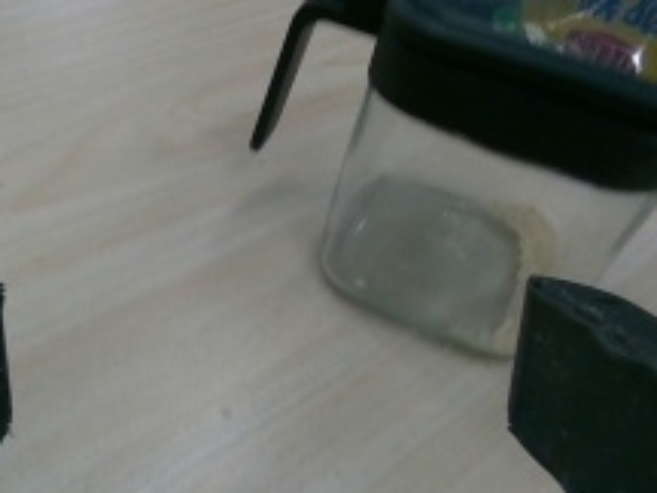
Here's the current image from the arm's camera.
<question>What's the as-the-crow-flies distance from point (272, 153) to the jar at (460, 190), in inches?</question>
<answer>Best guess: 3.7 in.</answer>
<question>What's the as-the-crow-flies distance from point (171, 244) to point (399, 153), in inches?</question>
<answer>Best guess: 3.0 in.</answer>
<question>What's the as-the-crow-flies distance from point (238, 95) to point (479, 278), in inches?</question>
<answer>Best guess: 5.3 in.</answer>
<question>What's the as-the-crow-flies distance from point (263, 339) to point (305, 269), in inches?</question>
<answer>Best guess: 1.3 in.</answer>
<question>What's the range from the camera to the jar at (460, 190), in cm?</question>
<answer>Maybe 17.6 cm.</answer>
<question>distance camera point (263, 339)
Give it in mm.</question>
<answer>187 mm.</answer>
